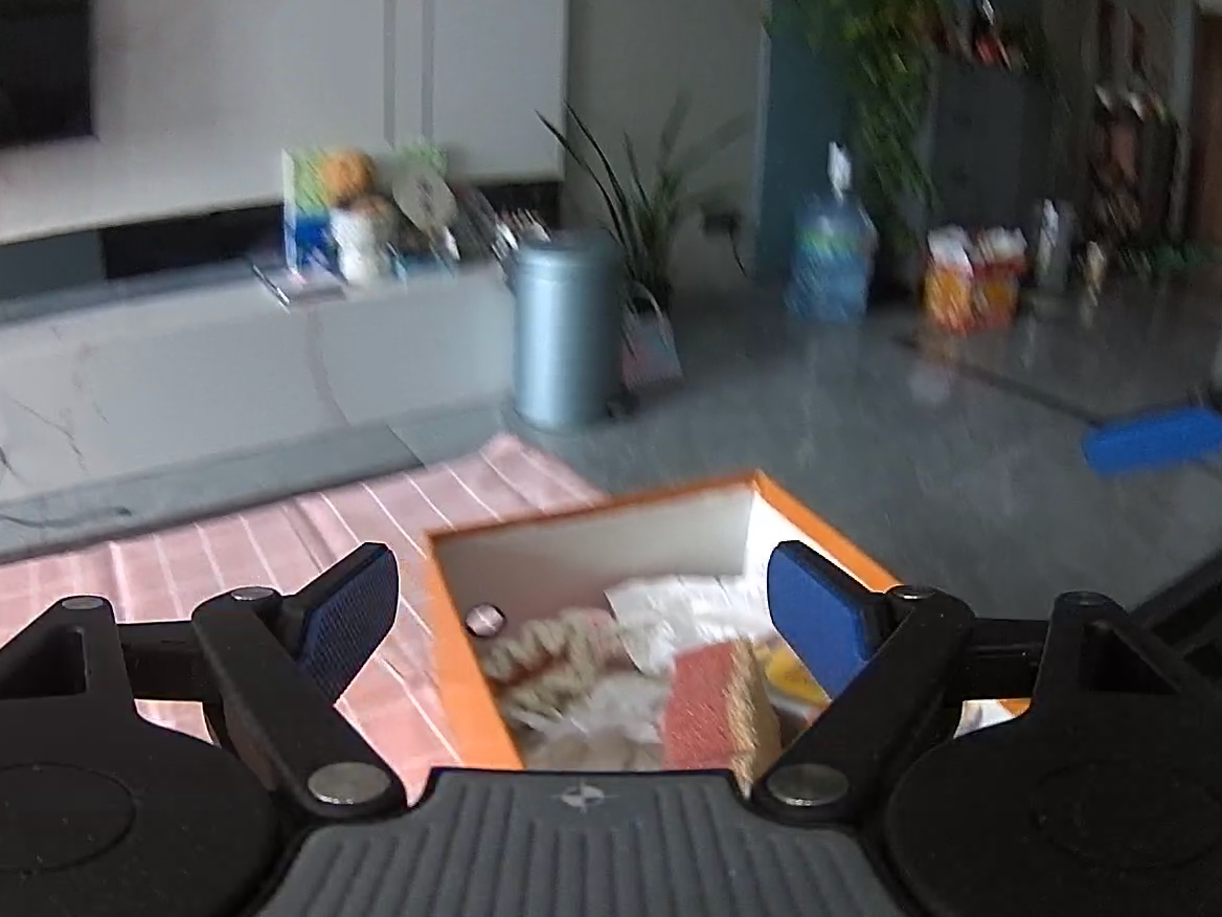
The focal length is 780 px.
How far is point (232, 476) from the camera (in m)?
1.485
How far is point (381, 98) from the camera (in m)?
1.746
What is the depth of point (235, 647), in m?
0.083
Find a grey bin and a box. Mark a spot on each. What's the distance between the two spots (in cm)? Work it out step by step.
Grey bin: at (568, 278), depth: about 164.0 cm
Box: at (534, 566), depth: about 43.2 cm
Gap across the image: about 30.4 cm
Depth gap = 164.0 - 43.2 = 120.8 cm
Total distance = sqrt(gap across the image^2 + depth gap^2) = sqrt(30.4^2 + 120.8^2) = 124.6 cm
